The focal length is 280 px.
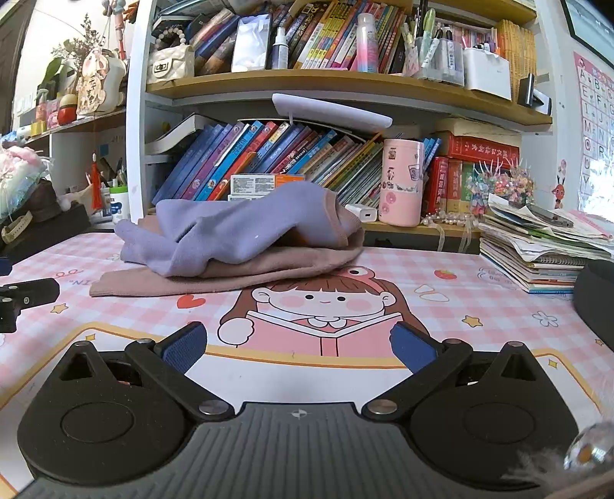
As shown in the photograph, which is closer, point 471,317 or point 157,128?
point 471,317

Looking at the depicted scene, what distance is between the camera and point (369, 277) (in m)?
0.386

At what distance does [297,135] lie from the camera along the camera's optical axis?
555 mm

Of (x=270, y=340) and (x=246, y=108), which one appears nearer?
(x=270, y=340)

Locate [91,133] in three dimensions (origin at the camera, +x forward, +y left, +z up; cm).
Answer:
(75.1, 72.5, 43.1)

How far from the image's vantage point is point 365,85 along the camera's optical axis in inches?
19.12

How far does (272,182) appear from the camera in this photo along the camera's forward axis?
1.766 feet

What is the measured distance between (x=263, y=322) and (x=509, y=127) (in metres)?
0.700

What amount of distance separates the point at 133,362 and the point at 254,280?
27.6 centimetres

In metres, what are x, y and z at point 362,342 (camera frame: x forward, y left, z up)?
(0.247, -0.059, -0.079)

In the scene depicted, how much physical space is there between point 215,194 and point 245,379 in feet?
1.607

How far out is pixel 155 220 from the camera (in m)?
0.469

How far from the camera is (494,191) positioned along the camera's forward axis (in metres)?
0.502

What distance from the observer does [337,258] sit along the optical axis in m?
0.410

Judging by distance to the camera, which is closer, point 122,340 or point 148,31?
point 122,340

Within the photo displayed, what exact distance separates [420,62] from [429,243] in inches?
14.16

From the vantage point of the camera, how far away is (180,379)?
66 mm

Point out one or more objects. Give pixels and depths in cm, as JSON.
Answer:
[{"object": "bookshelf", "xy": [307, 80], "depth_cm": 48.0}, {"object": "pink tumbler", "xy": [401, 182], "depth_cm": 48.6}, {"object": "dusty-pink knit garment", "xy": [245, 272], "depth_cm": 35.8}, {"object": "lilac knit garment", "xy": [230, 234], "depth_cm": 36.6}, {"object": "pink checked desk mat", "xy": [460, 299], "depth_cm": 32.0}]
